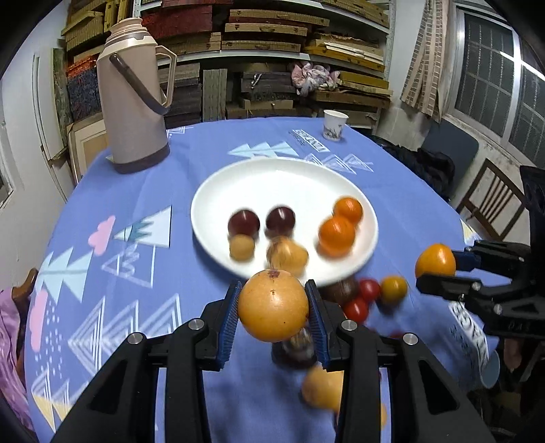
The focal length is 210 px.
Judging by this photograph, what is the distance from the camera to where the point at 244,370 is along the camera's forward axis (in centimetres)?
16.2

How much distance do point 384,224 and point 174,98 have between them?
1.416 m

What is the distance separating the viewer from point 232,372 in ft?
0.523

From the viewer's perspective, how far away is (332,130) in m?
0.546

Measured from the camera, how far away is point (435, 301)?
0.701 feet

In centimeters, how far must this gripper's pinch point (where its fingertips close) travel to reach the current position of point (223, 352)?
6.6

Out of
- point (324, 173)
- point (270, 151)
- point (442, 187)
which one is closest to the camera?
point (324, 173)

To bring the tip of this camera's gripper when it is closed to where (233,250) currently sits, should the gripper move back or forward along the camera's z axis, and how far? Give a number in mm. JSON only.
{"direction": "forward", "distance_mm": 99}

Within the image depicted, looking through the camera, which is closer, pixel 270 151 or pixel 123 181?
pixel 123 181

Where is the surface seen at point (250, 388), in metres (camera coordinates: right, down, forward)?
(-0.021, 0.140, 0.149)

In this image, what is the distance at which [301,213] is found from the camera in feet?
1.021

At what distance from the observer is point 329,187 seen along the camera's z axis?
0.350 meters

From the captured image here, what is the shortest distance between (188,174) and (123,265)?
0.230 metres

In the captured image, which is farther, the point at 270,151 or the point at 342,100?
the point at 342,100

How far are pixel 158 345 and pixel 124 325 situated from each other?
0.561ft

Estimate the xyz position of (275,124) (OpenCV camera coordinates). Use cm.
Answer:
(0.5, -35.7, 63.2)

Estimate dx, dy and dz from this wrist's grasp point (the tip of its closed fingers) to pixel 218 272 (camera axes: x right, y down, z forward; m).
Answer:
(-0.065, 0.012, 0.107)

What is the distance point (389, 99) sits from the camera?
1303 millimetres

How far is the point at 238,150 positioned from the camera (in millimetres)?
475

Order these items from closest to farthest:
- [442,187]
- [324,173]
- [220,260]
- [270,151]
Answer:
1. [220,260]
2. [324,173]
3. [270,151]
4. [442,187]

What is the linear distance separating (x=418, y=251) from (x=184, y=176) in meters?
0.448

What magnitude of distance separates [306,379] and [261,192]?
278 millimetres

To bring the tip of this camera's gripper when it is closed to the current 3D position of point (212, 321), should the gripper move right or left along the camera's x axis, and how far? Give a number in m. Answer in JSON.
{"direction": "left", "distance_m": 0.026}

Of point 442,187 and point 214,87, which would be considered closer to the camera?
point 442,187

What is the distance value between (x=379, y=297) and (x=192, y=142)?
55.1cm

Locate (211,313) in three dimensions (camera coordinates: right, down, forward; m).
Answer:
(-0.028, 0.037, 0.087)

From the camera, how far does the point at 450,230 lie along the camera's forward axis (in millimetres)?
318
